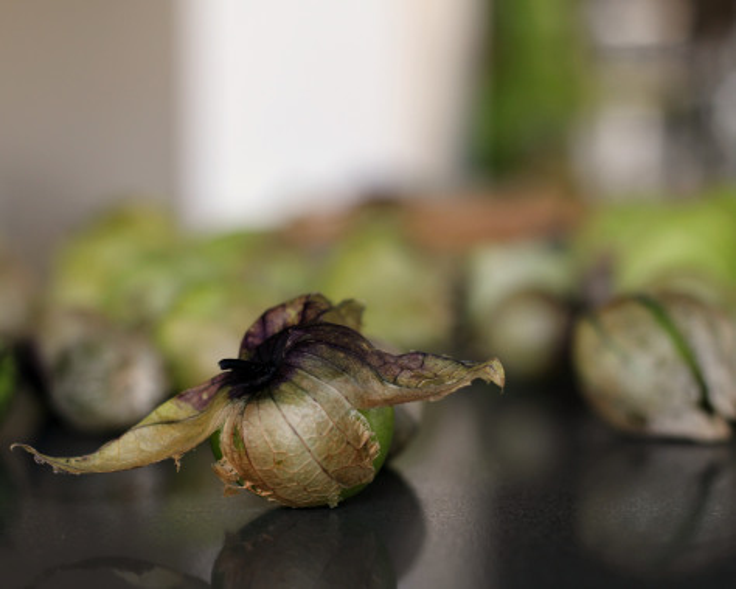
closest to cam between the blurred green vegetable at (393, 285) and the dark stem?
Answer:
dark stem
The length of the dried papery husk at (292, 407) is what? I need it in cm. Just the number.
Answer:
9.3
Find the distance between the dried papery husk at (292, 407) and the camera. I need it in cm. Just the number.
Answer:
27.4
